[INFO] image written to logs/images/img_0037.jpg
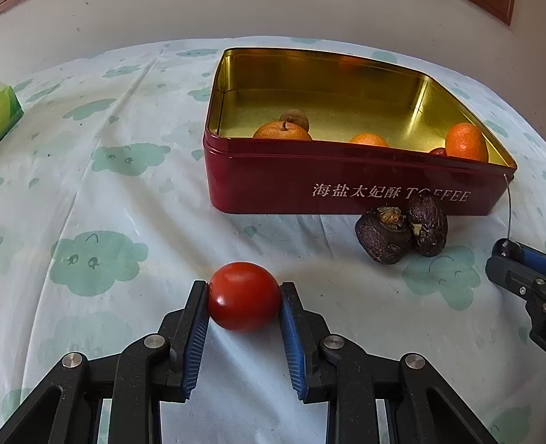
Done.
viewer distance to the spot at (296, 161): 13.6 centimetres.
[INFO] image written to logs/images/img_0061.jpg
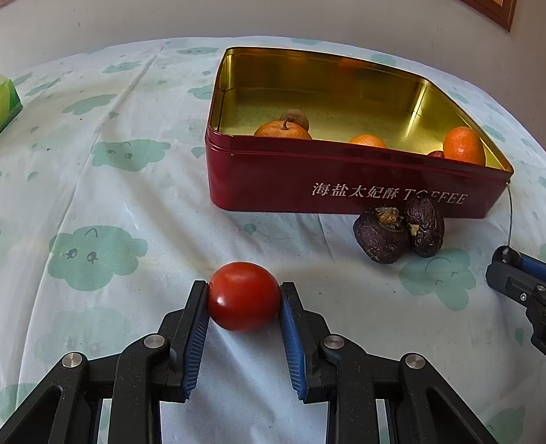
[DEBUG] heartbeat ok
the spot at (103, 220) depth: 14.6 centimetres.
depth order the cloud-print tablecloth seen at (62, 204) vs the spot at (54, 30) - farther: The spot at (54, 30).
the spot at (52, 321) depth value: 10.2 centimetres.
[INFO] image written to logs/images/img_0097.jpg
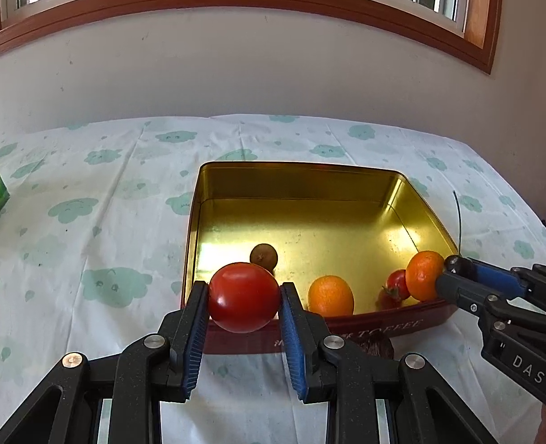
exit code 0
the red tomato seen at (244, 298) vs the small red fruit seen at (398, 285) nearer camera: The red tomato.
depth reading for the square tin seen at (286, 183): 30.2 centimetres.
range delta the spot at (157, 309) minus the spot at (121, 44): -24.8 centimetres.
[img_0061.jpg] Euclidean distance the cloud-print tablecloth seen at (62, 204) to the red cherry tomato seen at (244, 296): 14.8 centimetres.
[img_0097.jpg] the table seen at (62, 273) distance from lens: 19.9 centimetres.
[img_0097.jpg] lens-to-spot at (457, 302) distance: 14.1 centimetres.
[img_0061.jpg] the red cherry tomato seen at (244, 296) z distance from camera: 10.0 centimetres.
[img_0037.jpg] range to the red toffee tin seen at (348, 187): 15.2 centimetres.
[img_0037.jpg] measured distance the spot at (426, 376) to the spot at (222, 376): 8.2 centimetres.
